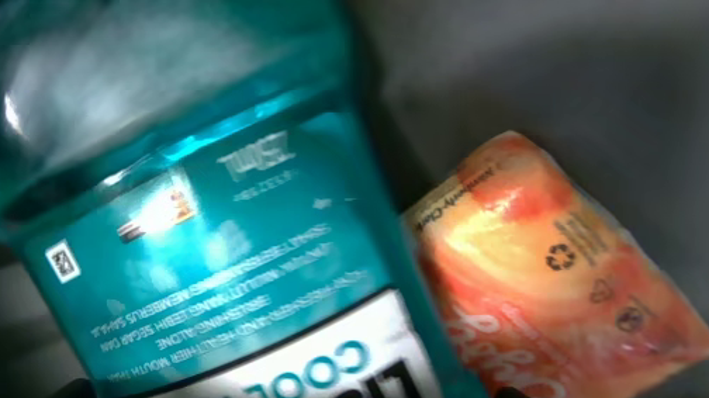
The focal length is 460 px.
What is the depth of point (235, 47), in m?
0.07
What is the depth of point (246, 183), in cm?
7.0
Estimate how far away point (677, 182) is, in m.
0.10
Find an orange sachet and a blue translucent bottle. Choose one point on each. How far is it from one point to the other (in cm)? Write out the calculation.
Orange sachet: at (573, 322), depth ≈ 8.4 cm
Blue translucent bottle: at (135, 131), depth ≈ 7.2 cm
Gap across the image ≈ 8.3 cm
Depth gap = 8.4 - 7.2 = 1.2 cm
Straight-line distance = √(gap across the image² + depth gap²) = √(8.3² + 1.2²) = 8.4 cm
